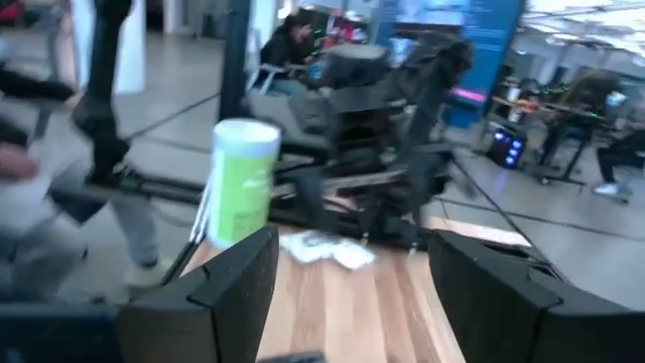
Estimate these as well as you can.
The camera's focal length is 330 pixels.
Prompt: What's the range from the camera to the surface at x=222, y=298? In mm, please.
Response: 62 mm.

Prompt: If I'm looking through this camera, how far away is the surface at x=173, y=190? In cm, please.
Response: 69.8 cm.

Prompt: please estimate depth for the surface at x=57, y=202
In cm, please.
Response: 113.4 cm.

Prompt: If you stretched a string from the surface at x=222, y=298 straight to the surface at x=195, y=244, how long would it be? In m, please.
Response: 0.568 m.

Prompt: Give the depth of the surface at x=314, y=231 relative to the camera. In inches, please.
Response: 27.2 in.

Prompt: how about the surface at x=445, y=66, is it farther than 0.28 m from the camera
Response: Yep.

